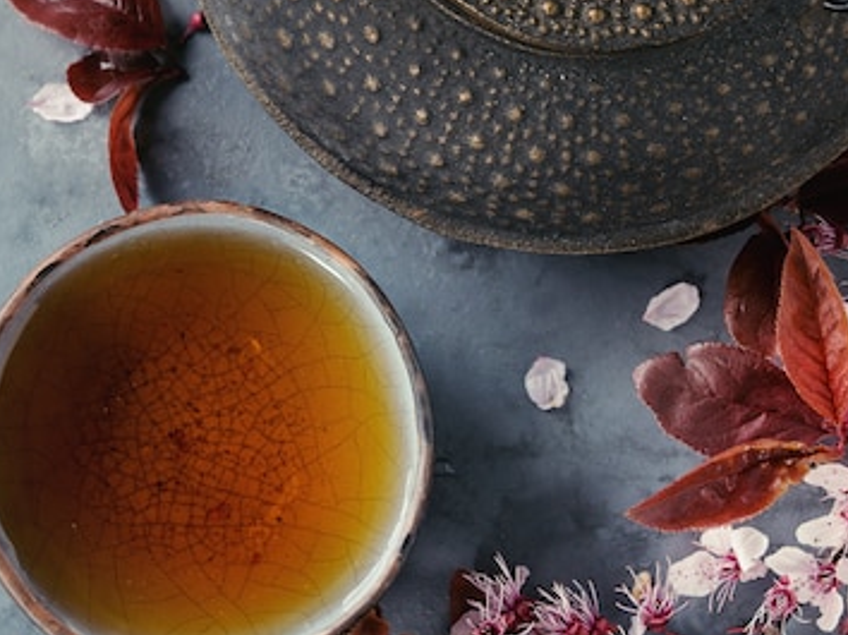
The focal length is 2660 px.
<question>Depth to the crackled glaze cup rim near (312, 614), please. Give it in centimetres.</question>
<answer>49.9 centimetres.</answer>
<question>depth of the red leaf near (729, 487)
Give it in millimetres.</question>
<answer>487 millimetres.</answer>
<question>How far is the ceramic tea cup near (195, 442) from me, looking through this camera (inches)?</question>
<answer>20.1 inches.</answer>
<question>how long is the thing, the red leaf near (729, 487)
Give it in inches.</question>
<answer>1.5 inches.</answer>
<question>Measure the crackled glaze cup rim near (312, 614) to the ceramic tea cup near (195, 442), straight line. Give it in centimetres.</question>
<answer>4.0 centimetres.</answer>
